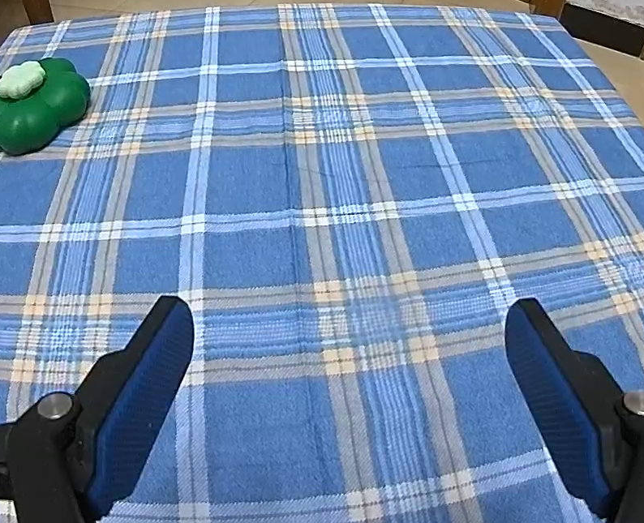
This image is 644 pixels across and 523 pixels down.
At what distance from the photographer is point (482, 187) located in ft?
0.923

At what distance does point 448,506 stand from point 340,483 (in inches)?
1.71

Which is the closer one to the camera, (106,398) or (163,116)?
(106,398)

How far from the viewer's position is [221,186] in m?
0.277

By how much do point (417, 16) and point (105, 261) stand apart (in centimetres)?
34.1

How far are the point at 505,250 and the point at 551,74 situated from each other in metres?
0.205

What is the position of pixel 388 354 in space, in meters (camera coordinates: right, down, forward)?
(0.029, 0.042, 0.219)

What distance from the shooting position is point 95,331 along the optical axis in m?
0.221

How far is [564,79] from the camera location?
0.357 m

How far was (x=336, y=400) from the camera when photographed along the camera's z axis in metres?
0.207

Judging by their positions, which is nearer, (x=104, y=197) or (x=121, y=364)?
(x=121, y=364)

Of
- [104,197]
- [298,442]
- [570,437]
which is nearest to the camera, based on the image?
[570,437]

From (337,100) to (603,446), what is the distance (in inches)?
11.70

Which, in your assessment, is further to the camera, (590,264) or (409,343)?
(590,264)

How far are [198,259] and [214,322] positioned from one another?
3.8 centimetres

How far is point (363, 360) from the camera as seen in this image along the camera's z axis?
0.218 m

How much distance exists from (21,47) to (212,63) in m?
0.205

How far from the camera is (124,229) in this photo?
0.844 ft

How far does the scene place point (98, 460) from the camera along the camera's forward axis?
2.72 inches

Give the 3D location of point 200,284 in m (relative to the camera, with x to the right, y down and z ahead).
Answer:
(-0.059, 0.012, 0.240)

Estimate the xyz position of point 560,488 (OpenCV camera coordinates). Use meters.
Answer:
(0.097, 0.101, 0.179)

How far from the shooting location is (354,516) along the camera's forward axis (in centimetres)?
17.8

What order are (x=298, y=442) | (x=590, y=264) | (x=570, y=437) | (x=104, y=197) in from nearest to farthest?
1. (x=570, y=437)
2. (x=298, y=442)
3. (x=590, y=264)
4. (x=104, y=197)
